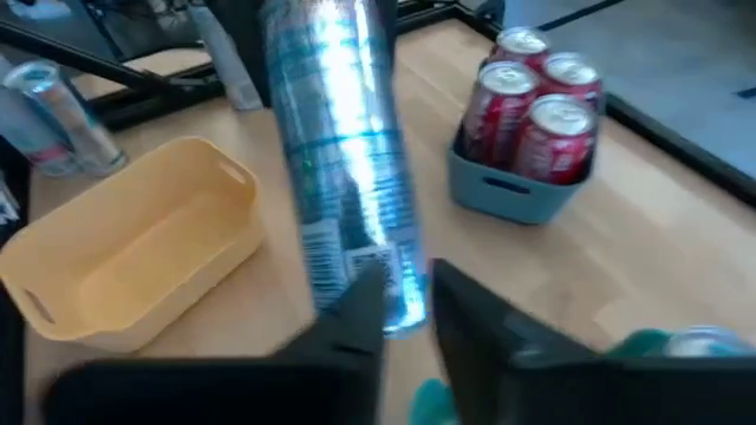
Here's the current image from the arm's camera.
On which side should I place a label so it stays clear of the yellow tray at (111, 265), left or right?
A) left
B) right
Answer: B)
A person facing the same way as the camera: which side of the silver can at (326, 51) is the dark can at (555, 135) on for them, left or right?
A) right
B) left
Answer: A)
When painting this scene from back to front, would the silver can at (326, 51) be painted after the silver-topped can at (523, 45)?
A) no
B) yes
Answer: B)
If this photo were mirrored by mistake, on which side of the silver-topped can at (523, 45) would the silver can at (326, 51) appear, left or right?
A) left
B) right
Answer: B)
